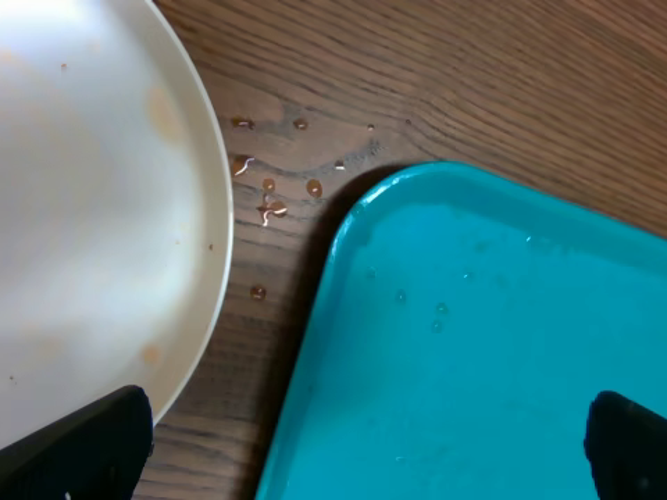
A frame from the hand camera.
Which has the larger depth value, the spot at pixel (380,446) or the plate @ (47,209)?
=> spot at pixel (380,446)
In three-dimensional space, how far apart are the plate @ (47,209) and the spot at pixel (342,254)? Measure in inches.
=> 3.9
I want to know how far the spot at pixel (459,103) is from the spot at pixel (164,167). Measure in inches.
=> 4.7
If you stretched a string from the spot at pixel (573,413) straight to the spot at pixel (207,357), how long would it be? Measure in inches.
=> 7.0
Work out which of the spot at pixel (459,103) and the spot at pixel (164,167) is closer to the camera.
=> spot at pixel (164,167)
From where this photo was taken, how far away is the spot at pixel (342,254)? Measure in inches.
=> 6.9
